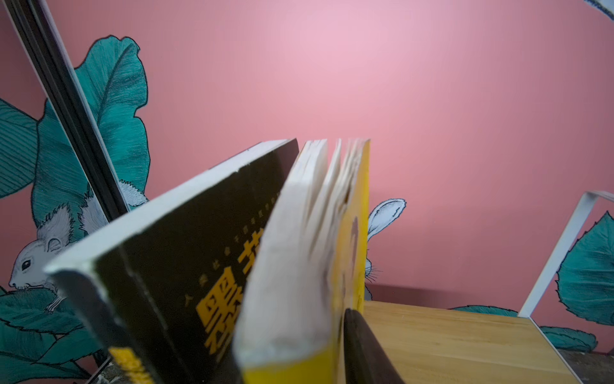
gap fingertips the black-covered book near [199, 239] (millimeters):
54
